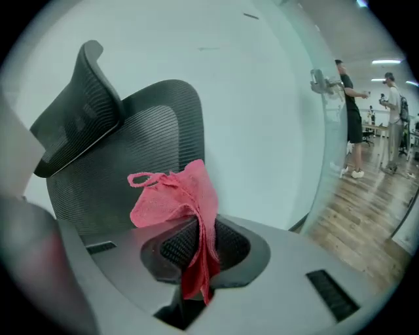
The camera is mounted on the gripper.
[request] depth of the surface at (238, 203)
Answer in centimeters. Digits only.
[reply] 16.0
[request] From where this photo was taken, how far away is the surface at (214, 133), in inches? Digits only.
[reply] 6.2
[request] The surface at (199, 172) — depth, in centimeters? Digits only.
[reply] 10.4
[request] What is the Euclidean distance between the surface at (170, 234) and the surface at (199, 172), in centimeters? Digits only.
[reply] 6.4
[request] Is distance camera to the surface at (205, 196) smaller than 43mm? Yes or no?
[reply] No.
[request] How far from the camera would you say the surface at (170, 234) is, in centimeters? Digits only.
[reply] 5.7
